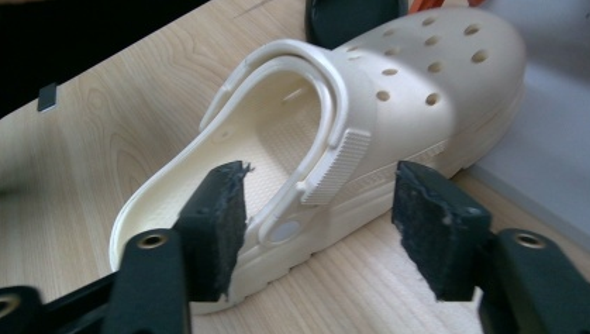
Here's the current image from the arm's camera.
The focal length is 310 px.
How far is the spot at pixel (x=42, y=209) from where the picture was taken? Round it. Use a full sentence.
The spot at pixel (x=42, y=209) appears at a camera distance of 0.26 meters.
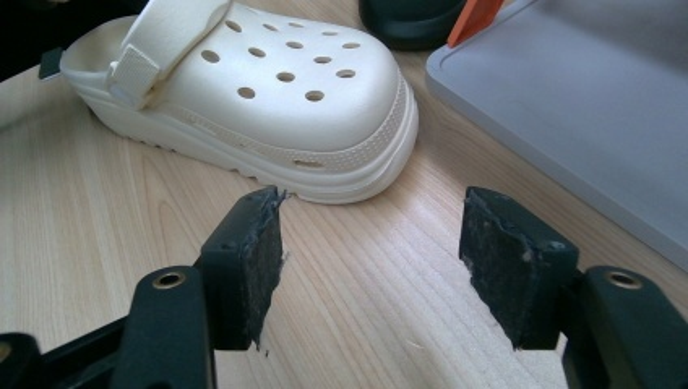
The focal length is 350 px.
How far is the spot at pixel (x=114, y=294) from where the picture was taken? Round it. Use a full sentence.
The spot at pixel (x=114, y=294) appears at a camera distance of 0.20 meters.
